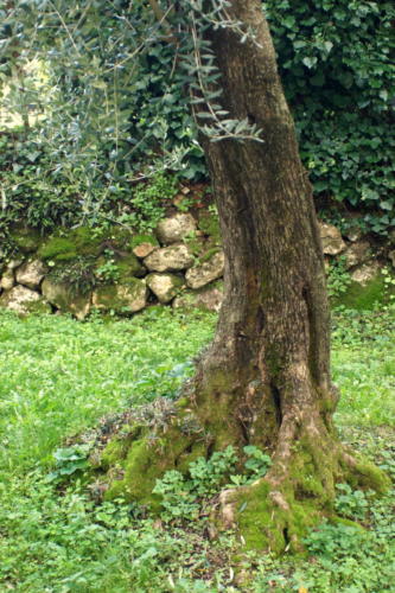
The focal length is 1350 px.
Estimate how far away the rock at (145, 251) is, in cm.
1060.0
